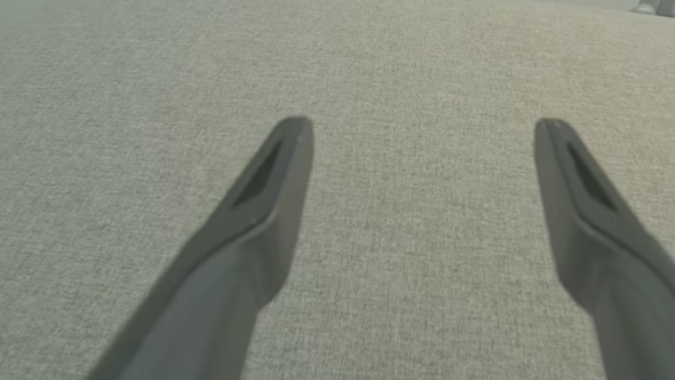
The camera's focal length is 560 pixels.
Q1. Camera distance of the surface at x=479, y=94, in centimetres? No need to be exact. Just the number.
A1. 30

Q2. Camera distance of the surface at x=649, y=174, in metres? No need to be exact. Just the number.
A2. 0.25

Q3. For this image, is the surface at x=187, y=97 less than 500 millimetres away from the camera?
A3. yes

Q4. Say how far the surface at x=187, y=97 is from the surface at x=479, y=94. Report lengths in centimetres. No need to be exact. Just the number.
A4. 16

